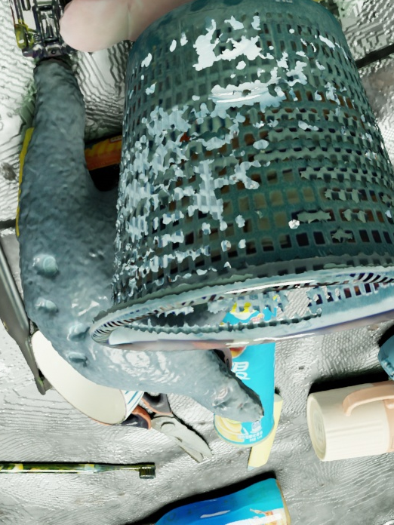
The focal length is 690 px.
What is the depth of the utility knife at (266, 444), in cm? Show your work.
Edge pixels: (278, 394), (255, 468)
Real span across the line of sight ≈ 9.5 cm
Span in pixels = √((278 − 255)² + (468 − 394)²) = 77 px
Depth = focal length × real span ÷ span in pixels = 690 × 9.5 ÷ 77 = 85.1 cm
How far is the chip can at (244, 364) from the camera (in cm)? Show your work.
Edge pixels: (248, 300), (242, 446)
Real span across the line of sight ≈ 14.9 cm
Span in pixels = √((248 − 242)² + (446 − 300)²) = 146 px
Depth = focal length × real span ÷ span in pixels = 690 × 14.9 ÷ 146 = 70.4 cm
